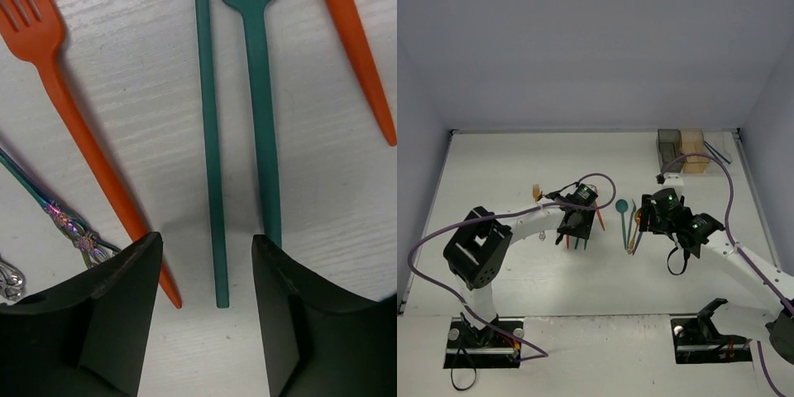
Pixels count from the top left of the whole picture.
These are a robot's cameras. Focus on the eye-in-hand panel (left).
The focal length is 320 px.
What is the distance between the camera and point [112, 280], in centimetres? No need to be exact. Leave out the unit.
9

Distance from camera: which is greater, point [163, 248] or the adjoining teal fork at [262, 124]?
point [163, 248]

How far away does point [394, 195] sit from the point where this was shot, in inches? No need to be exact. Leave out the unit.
6

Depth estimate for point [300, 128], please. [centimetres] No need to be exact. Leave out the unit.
13

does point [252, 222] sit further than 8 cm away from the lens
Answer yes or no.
Yes

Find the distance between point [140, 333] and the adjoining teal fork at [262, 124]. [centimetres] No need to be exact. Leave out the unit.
9

